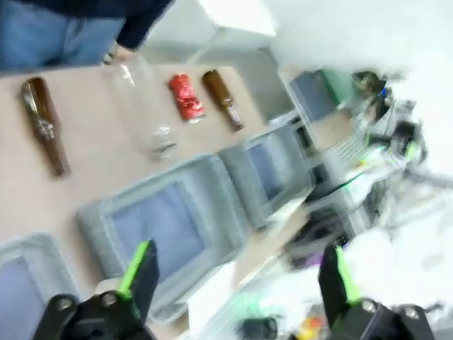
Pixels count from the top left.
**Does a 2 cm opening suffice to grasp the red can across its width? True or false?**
False

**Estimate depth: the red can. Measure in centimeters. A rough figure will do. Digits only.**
74

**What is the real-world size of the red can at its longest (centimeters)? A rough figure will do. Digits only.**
13

